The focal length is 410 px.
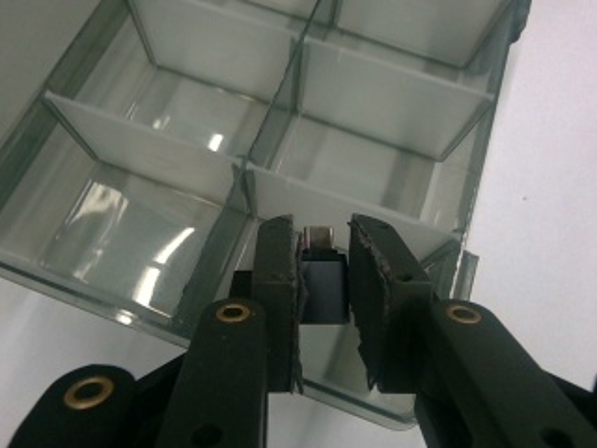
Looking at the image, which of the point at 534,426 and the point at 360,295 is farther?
the point at 360,295

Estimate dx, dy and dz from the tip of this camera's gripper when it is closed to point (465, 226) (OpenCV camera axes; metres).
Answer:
(0.040, -0.007, 0.001)

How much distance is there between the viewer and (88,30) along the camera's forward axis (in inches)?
5.06

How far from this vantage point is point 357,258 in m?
0.089

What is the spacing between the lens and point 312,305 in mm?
90

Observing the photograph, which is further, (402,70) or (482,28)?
(482,28)

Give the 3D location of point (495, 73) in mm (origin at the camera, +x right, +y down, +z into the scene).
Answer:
(64, -49, 133)

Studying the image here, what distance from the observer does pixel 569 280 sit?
15.7cm

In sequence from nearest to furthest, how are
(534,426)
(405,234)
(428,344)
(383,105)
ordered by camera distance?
(534,426) < (428,344) < (405,234) < (383,105)

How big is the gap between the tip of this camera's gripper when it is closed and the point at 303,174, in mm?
53

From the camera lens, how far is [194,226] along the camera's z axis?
151mm

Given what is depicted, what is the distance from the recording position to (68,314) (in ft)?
0.453

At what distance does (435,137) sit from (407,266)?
0.295 feet

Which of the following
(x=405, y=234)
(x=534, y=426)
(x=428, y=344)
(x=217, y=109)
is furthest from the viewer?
(x=217, y=109)

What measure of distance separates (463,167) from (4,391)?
6.59 inches

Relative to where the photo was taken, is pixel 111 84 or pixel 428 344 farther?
pixel 111 84

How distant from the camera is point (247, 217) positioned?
147 mm

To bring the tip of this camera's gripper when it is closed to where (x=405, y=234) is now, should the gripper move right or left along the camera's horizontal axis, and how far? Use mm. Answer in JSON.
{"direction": "right", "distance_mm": 24}

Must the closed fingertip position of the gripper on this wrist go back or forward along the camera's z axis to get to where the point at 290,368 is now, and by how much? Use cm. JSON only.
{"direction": "back", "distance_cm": 3.6}

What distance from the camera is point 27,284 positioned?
0.103 metres

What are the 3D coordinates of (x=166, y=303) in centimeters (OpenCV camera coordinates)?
(-4.6, 2.8, 14.1)

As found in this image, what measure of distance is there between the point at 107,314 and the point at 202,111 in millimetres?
94

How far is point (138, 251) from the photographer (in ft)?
0.479

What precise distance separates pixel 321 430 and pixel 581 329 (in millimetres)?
103

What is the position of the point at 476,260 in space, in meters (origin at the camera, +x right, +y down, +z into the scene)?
(0.052, 0.011, 0.119)

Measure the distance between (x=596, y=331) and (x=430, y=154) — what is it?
89 mm

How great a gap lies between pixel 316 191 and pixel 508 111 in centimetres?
12.6
